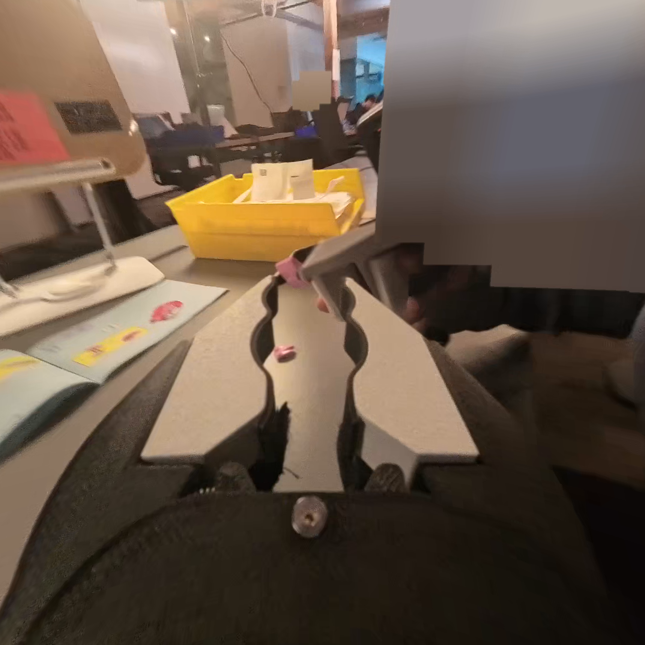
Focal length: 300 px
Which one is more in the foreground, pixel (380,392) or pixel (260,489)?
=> pixel (380,392)
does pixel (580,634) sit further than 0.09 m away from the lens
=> No
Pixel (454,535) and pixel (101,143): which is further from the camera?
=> pixel (101,143)
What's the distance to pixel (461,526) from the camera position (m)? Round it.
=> 0.05
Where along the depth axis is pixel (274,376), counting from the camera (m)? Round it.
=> 0.28
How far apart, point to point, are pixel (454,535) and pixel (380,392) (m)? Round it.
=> 0.03
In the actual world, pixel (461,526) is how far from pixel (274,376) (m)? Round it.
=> 0.24
